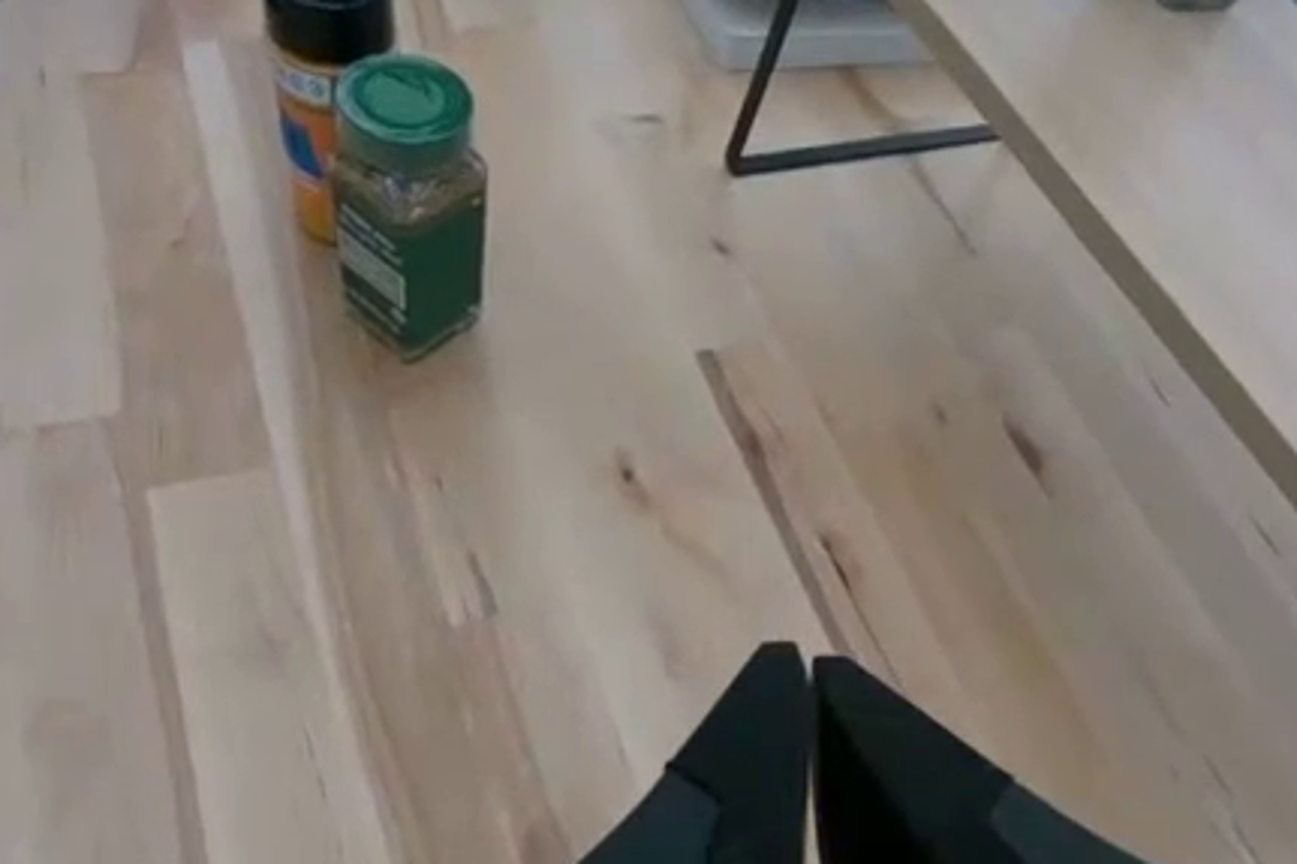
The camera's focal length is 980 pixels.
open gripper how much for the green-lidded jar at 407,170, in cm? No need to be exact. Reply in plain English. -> 5 centimetres
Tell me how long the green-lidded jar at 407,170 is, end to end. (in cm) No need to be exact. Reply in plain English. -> 11 centimetres or so.
